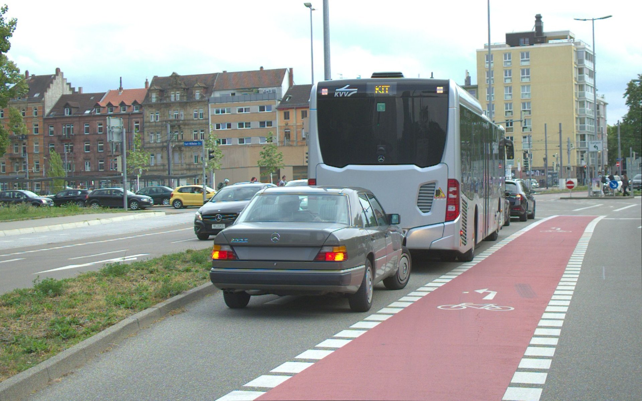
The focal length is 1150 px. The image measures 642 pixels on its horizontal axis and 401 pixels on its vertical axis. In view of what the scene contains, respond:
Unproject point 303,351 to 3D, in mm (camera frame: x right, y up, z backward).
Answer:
(-141, -1375, -10216)

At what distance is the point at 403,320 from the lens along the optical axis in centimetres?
1269

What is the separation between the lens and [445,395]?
821 centimetres

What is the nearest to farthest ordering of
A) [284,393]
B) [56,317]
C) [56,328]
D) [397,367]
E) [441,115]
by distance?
[284,393]
[397,367]
[56,328]
[56,317]
[441,115]

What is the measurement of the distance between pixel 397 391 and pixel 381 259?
5.21 m

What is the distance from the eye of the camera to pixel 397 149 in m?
18.5

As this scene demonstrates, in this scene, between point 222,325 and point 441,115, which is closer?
point 222,325

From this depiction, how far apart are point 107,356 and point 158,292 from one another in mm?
4668

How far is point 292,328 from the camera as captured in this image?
1183 centimetres

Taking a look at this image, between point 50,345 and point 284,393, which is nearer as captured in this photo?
point 284,393

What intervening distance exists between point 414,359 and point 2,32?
38553 millimetres

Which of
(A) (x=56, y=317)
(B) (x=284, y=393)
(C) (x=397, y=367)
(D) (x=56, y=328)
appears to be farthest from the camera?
(A) (x=56, y=317)

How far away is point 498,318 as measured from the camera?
41.8 ft

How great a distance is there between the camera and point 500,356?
996 cm

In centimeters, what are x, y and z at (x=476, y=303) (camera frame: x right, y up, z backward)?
(197, -133, -1433)

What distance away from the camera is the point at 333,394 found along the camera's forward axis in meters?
8.19

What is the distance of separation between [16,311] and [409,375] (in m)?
5.65

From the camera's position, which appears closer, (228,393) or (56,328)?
(228,393)

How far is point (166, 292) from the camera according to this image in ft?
45.7

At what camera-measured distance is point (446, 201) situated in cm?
1832

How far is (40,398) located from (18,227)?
31.3m

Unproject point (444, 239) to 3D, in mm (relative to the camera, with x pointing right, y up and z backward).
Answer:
(2019, -682, -18360)

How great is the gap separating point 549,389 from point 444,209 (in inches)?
395
